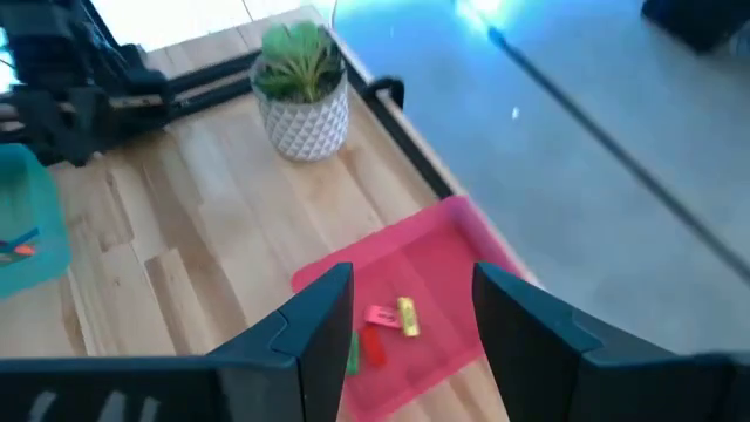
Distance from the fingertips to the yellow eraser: 0.393 meters.
